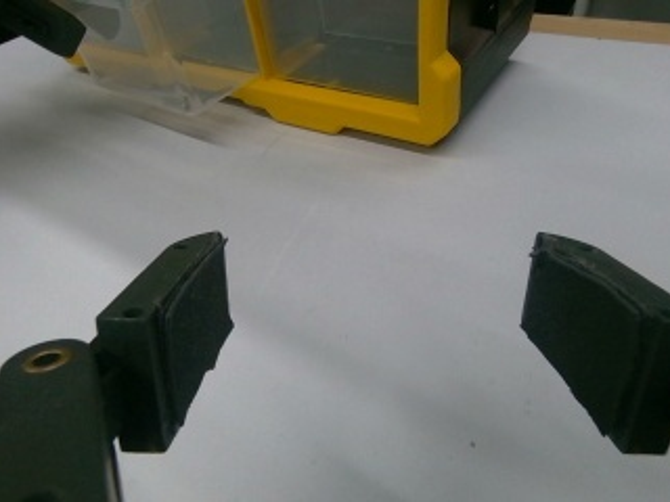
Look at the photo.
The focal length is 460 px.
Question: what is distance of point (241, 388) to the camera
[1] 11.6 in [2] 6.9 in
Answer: 2

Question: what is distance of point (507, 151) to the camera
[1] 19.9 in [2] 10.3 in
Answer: 2

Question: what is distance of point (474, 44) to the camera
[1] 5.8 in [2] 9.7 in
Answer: 2

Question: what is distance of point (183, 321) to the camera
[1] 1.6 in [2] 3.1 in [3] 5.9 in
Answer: 2

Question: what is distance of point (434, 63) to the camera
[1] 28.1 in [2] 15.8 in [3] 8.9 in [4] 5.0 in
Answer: 3

